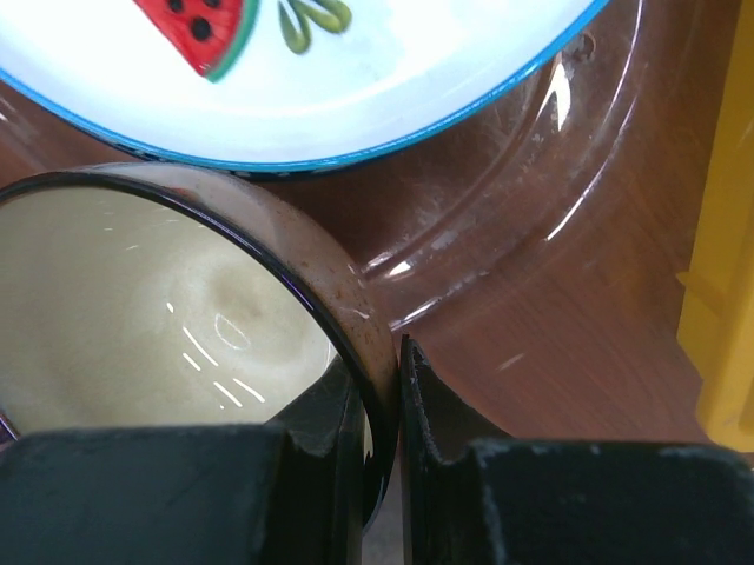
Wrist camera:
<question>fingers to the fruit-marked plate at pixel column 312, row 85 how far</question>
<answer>It's 79 millimeters.</answer>
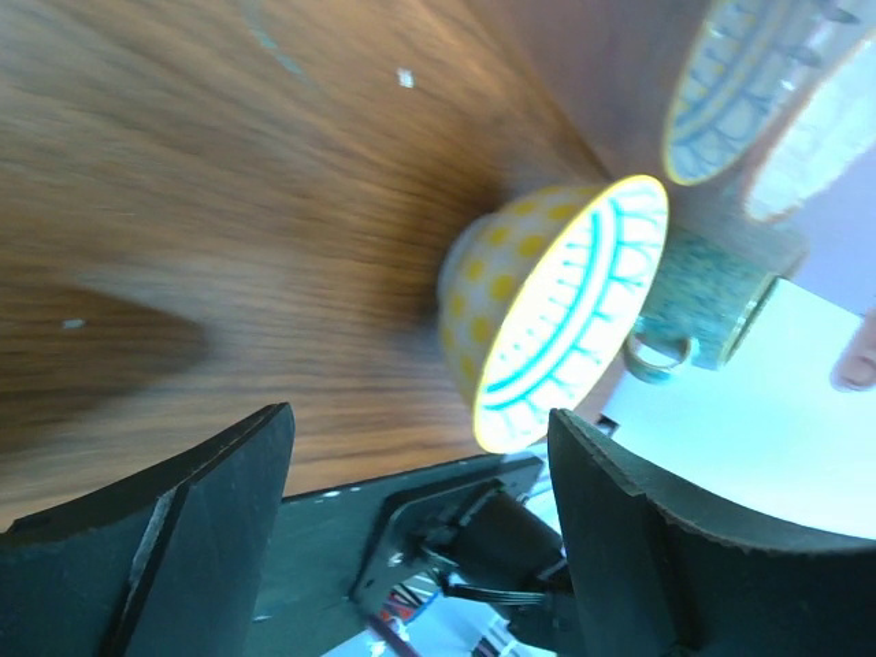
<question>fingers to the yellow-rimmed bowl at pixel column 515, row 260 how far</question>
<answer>It's 63 millimeters.</answer>
